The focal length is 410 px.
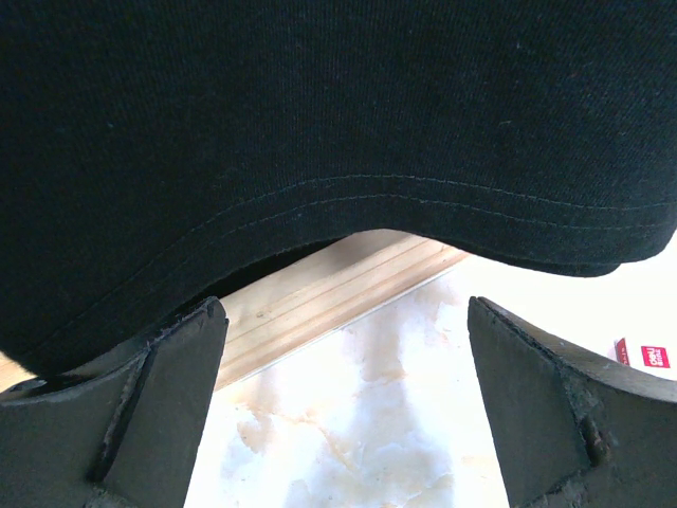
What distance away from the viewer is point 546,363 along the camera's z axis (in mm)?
89

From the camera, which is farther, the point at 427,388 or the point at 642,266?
the point at 642,266

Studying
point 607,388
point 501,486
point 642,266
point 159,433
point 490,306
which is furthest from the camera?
point 642,266

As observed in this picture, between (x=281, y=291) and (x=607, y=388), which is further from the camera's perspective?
(x=281, y=291)

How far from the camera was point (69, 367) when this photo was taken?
8.5 cm

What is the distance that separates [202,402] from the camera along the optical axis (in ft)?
0.413

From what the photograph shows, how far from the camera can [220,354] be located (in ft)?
0.472

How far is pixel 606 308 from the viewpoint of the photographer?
0.218 m

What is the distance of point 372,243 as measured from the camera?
194 mm

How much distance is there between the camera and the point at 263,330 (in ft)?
0.641

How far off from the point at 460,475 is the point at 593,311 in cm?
11.2

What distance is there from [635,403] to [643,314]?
0.619 feet

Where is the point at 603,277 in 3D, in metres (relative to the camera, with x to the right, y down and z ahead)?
(0.144, 0.013, 0.228)

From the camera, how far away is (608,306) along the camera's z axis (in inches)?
8.58

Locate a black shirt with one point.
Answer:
(317, 106)

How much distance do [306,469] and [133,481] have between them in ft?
0.394

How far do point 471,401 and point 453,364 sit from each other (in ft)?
0.065

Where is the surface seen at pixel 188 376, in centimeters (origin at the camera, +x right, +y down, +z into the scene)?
(-4.3, 3.4, 11.5)
